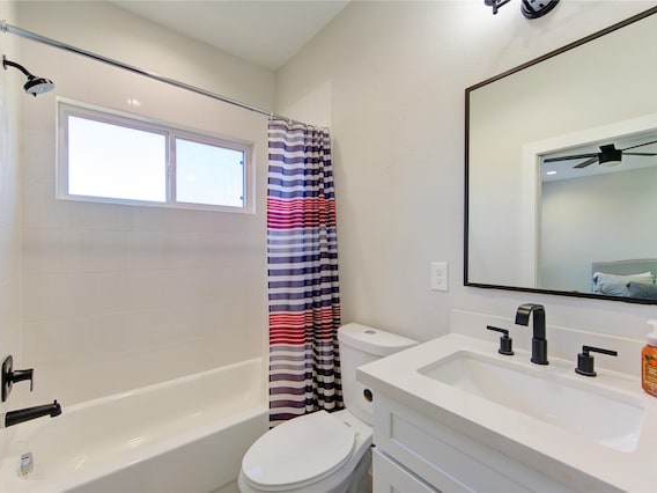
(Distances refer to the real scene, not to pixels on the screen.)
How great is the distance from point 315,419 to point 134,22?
2.44m

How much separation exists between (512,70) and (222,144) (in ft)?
5.99

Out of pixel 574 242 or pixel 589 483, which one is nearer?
pixel 589 483

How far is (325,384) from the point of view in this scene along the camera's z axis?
1.63 m

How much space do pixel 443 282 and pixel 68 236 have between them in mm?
1927

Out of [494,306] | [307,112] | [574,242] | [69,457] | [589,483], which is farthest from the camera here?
[307,112]

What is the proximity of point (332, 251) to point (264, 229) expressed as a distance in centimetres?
75

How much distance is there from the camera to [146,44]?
180 cm

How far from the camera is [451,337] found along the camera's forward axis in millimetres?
1171

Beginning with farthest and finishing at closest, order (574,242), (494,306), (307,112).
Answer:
(307,112) > (494,306) > (574,242)

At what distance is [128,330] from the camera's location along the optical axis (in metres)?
1.74

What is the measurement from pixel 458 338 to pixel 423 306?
221 mm

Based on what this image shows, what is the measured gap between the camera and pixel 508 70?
107 cm

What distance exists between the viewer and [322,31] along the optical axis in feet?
6.22

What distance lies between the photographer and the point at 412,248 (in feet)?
4.57

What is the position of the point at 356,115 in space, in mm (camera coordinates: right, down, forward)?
(161, -746, 1669)

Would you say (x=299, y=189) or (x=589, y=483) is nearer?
(x=589, y=483)

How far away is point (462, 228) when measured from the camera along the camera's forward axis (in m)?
1.21

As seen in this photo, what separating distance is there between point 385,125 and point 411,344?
1.08m

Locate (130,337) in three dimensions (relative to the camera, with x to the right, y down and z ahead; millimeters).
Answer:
(-1187, 543, 1742)

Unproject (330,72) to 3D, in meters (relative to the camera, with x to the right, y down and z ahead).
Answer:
(0.01, -1.09, 1.84)

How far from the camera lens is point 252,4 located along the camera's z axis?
1684mm

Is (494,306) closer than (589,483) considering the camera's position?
No
